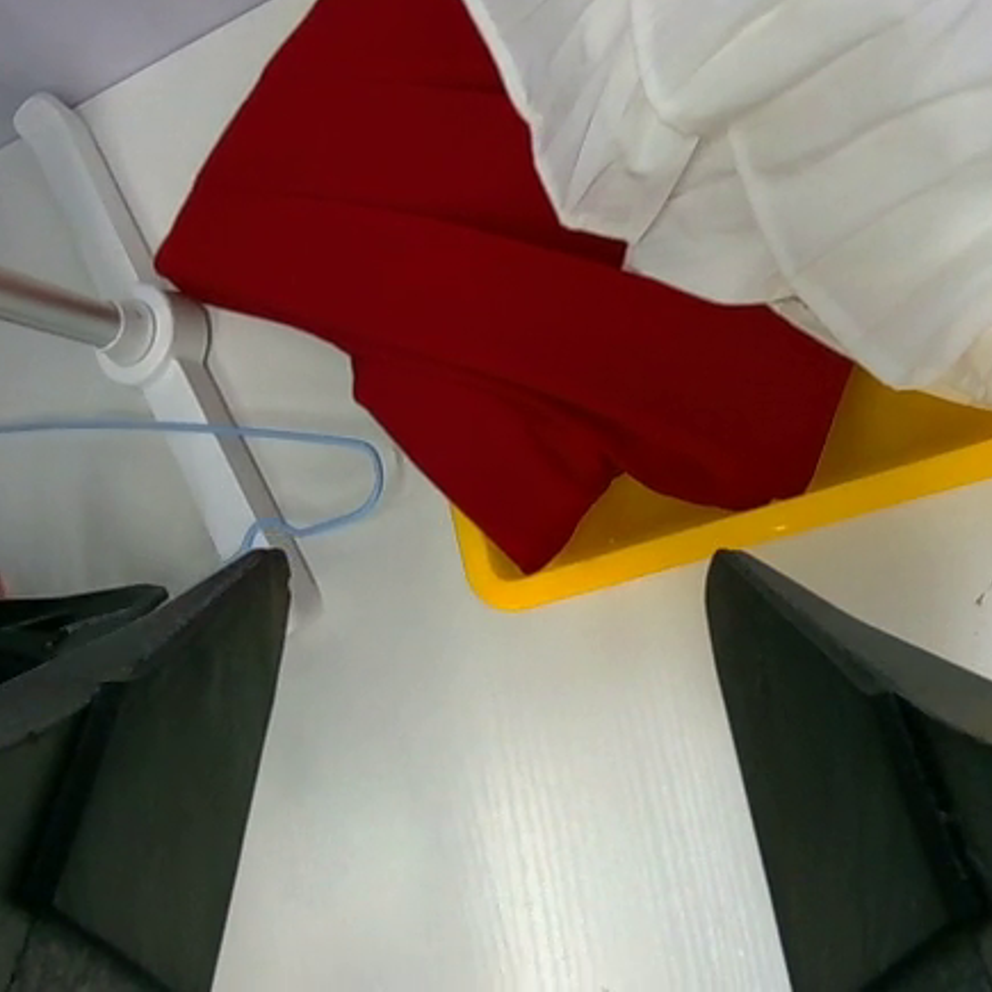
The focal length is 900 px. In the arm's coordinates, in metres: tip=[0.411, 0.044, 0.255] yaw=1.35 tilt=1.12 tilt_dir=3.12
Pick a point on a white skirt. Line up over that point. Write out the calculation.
White skirt: pixel (915, 124)
Going straight down, the gripper lands at: (726, 615)
Error right in the picture ~ 0.080 m
Error up in the picture ~ 0.131 m
Picture right, in the arm's axes = (cos(yaw), sin(yaw)) = (cos(1.35), sin(1.35)) = (0.219, 0.976)
Picture up, in the arm's axes = (-sin(yaw), cos(yaw)) = (-0.976, 0.219)
Move = error right * picture right + error up * picture up = 0.080 * (0.219, 0.976) + 0.131 * (-0.976, 0.219) = (-0.110, 0.107) m
New position = tip + move = (0.411, 0.044) + (-0.110, 0.107) = (0.301, 0.151) m
Distance to move = sqrt((-0.110)**2 + 0.107**2) = 0.153 m
Lined up to begin with (within 0.02 m)? 0.153 >= 0.02, so no
